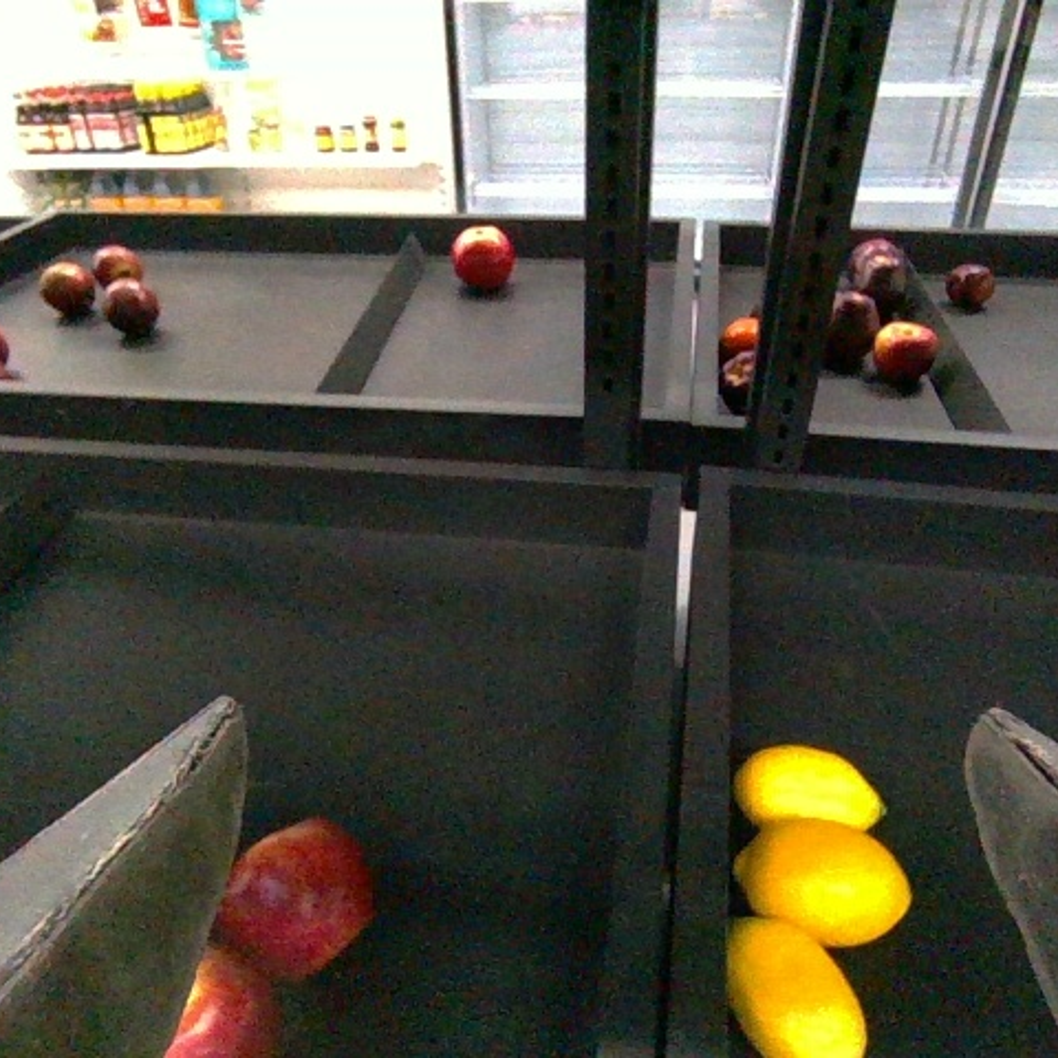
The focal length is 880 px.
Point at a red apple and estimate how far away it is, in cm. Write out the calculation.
Position in the image: (296, 904)
Edge pixels: (249, 848), (345, 945)
Apparent size = sqrt((345 - 249)^2 + (945 - 848)^2) = 136 px
Physical size: about 7.4 cm
Depth = focal length * physical size / apparent size = 880 * 7.4 / 136 = 47.9 cm
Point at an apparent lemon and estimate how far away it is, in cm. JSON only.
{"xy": [785, 781], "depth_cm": 54.7}
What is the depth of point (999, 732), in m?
0.096
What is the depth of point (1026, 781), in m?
0.090
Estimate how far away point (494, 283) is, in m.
1.424
